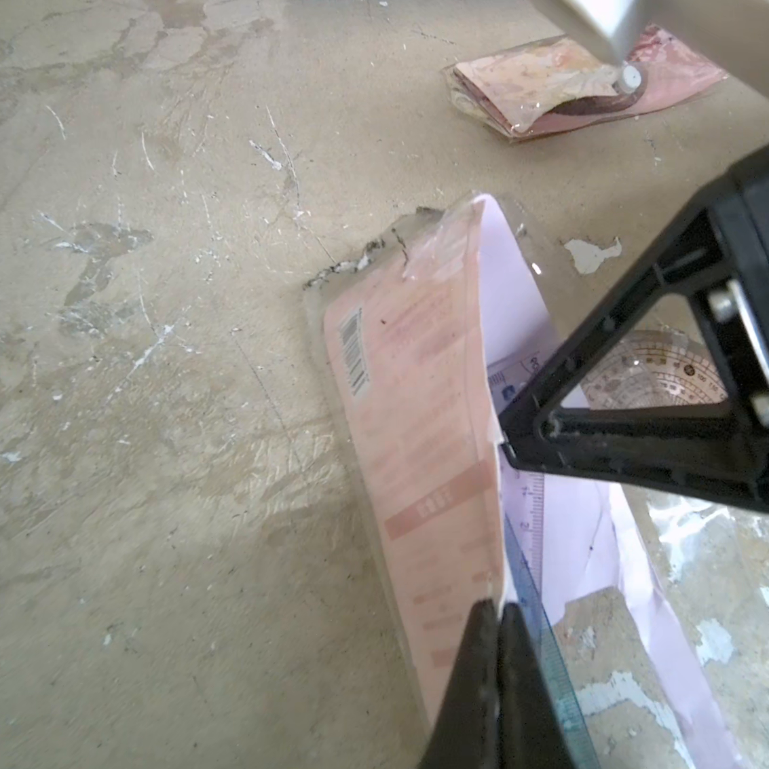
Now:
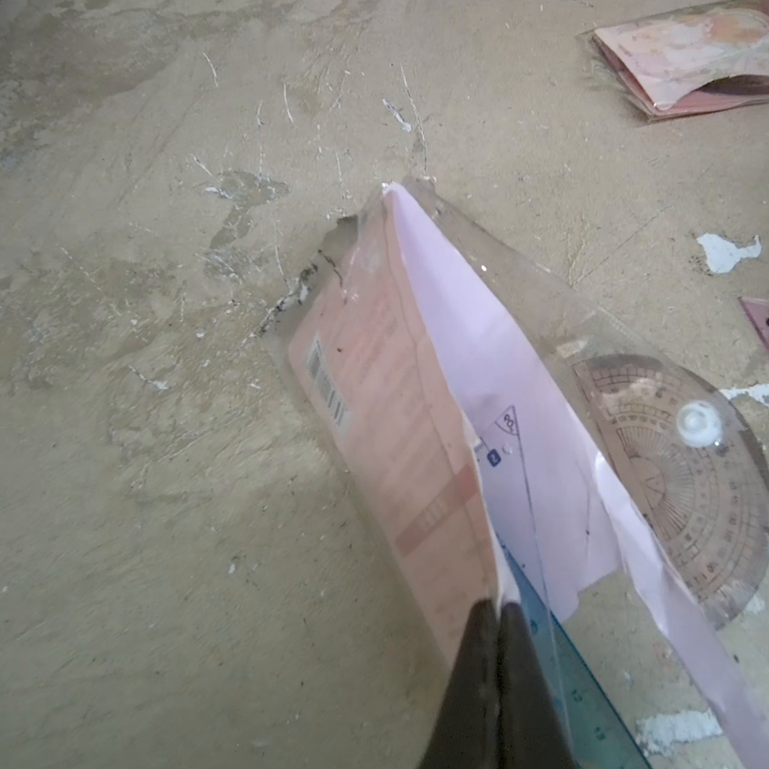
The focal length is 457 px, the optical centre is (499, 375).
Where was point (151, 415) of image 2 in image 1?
[2, 491]
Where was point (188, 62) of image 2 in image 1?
[30, 117]
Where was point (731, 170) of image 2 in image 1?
[590, 180]
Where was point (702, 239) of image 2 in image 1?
[569, 245]
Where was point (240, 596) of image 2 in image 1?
[118, 667]
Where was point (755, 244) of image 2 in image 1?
[616, 244]
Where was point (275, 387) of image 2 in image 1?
[148, 440]
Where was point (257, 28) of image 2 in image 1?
[109, 79]
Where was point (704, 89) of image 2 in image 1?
[557, 111]
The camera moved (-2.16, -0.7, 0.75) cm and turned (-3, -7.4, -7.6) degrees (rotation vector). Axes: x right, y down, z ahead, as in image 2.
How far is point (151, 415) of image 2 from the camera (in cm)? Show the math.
Match in image 1: (2, 491)
Lens distortion: small
Corrected for the turn = (2, 491) rotated by (3, 7.4, 7.6) degrees = (111, 399)
Parallax in x = 111 - 151 = -40 px
Pixels from centre = 111 - 499 = -388 px
Depth = (focal length * move right - pixels from centre * move ahead) / parallax = (457 * (-2.16) - (-388) * 0.75) / (-40) = (-987.12 - (-291)) / (-40) = -696.12 / (-40) = 17.4 cm
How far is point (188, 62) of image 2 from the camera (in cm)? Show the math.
Match in image 1: (30, 117)
Lens distortion: small, but non-square pixels can throw off triangulation
Depth by eye: about 24.3 cm
